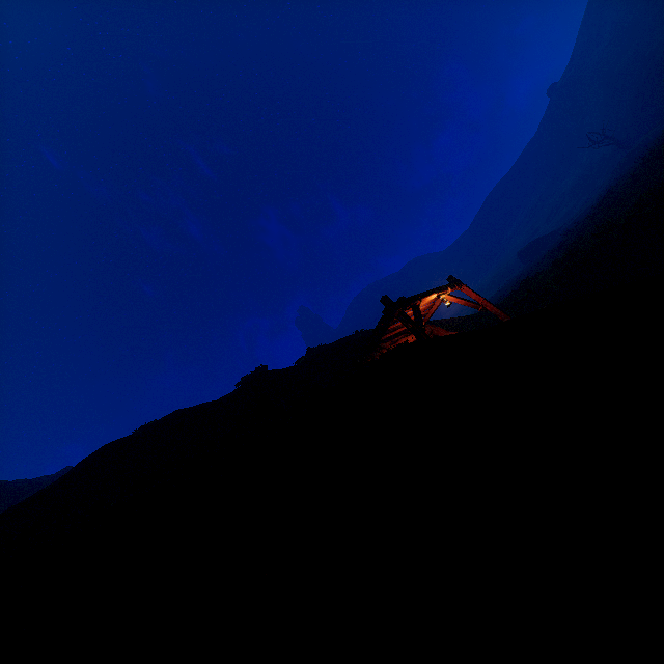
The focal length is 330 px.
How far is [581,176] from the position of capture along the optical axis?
194 ft

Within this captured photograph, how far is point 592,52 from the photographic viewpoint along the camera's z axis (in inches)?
2586

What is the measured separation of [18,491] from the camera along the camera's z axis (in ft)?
87.1

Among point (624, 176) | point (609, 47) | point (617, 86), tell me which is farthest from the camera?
point (609, 47)

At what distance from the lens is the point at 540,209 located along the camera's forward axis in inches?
3000

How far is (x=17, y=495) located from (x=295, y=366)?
28.1 meters

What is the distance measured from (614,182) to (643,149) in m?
4.29

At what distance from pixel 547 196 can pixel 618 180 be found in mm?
48194

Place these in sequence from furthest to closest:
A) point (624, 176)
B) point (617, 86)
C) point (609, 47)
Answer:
1. point (609, 47)
2. point (617, 86)
3. point (624, 176)

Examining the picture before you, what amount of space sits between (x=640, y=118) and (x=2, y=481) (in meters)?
84.9

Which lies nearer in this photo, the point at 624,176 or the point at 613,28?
the point at 624,176

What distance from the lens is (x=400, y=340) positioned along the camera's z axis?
12.7 metres

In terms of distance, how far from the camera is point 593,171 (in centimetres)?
5609

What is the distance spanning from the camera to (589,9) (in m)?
68.1

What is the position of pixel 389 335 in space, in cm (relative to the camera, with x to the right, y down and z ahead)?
(210, 13, 1211)

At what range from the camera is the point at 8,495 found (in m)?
26.0

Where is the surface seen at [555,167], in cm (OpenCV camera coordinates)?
(5249, -3860, 7794)

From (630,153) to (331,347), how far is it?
4958 centimetres

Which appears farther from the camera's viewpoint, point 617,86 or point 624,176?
point 617,86

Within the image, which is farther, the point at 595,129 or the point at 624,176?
the point at 595,129

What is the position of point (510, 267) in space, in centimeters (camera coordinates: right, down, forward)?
(3255, -1179, 6038)

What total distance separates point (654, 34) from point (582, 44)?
29.8m

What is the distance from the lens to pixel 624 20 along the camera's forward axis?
5691 centimetres
